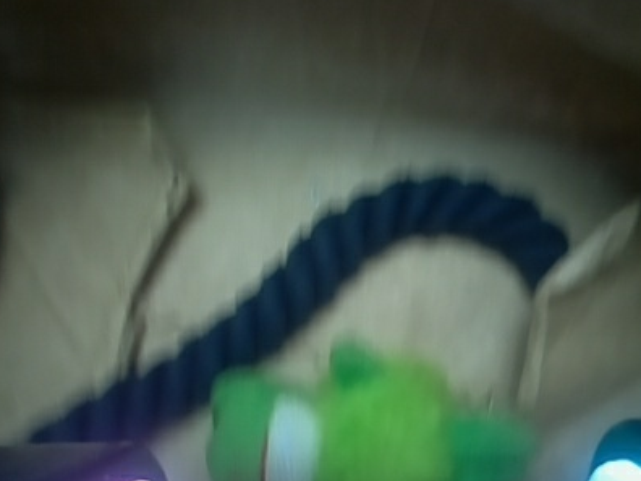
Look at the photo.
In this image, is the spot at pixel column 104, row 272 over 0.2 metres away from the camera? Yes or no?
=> No
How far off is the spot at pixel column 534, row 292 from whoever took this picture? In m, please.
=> ~0.151 metres
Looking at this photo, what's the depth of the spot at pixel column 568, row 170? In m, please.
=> ~0.157 metres
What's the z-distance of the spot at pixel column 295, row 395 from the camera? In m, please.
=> ~0.126 metres
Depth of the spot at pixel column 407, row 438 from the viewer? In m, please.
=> ~0.119 metres
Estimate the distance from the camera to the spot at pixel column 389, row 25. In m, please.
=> ~0.145 metres
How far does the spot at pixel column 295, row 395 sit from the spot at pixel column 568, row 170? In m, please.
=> ~0.104 metres
